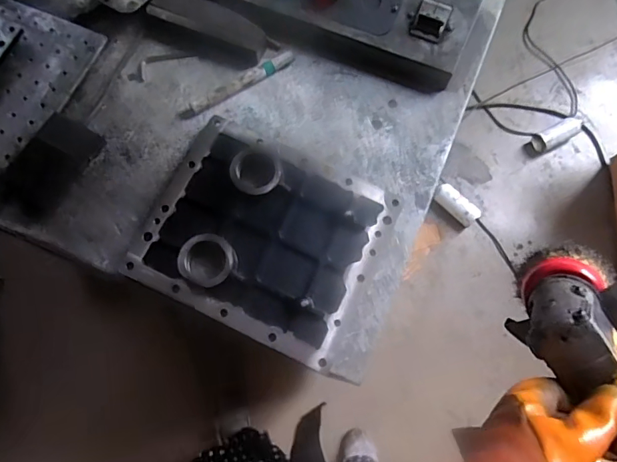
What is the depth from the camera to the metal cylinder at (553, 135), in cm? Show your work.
Edge pixels: (532, 147), (582, 121)
Real size across the view ~ 17.1 cm
Apparent size = sqrt((582 - 532)**2 + (147 - 121)**2) = 56 px
Focal length ~ 460 px
Distance = focal length * real size / apparent size = 460 * 17.1 / 56 = 140.5 cm
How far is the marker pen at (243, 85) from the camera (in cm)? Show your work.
Edge pixels: (178, 116), (293, 54)
Real size across the view ~ 16.0 cm
Apparent size = sqrt((293 - 178)**2 + (116 - 54)**2) = 131 px
Distance = focal length * real size / apparent size = 460 * 16.0 / 131 = 56.2 cm
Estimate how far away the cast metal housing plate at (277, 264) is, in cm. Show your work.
Edge pixels: (158, 196), (384, 308)
Real size across the view ~ 27.7 cm
Apparent size = sqrt((384 - 158)**2 + (308 - 196)**2) = 252 px
Distance = focal length * real size / apparent size = 460 * 27.7 / 252 = 50.6 cm
